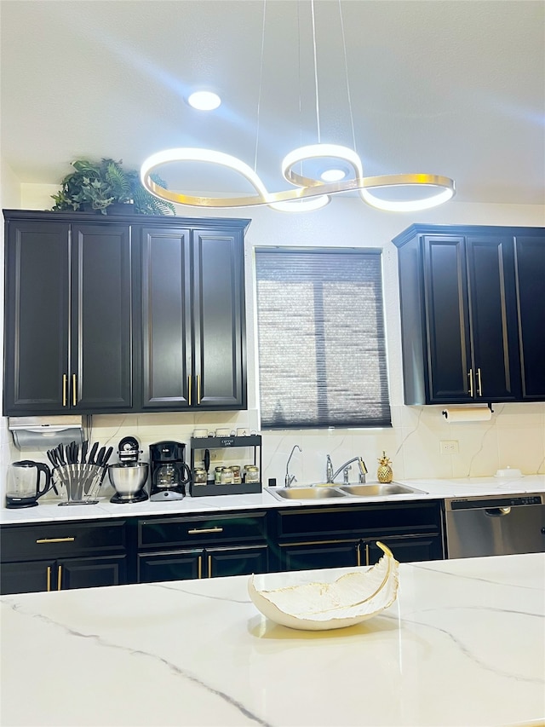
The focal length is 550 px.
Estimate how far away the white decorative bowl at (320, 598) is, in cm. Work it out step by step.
Edge pixels: (252, 603), (398, 562)
True span ~ 34.7 cm
Span in the image = sqrt((398 - 252)**2 + (603 - 562)**2) = 152 px
Depth = focal length * true span / span in the image = 550 * 34.7 / 152 = 125.6 cm
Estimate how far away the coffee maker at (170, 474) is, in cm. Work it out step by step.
Edge pixels: (170, 441), (170, 501)
True span ~ 34.7 cm
Span in the image = 501 - 441 = 60 px
Depth = focal length * true span / span in the image = 550 * 34.7 / 60 = 318.1 cm
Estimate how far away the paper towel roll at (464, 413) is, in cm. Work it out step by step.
Edge pixels: (442, 414), (493, 413)
True span ~ 33.8 cm
Span in the image = sqrt((493 - 442)**2 + (414 - 413)**2) = 51 px
Depth = focal length * true span / span in the image = 550 * 33.8 / 51 = 364.5 cm
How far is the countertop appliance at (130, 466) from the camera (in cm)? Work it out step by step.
Edge pixels: (128, 436), (128, 503)
True span ~ 37.6 cm
Span in the image = 503 - 436 = 67 px
Depth = focal length * true span / span in the image = 550 * 37.6 / 67 = 308.7 cm
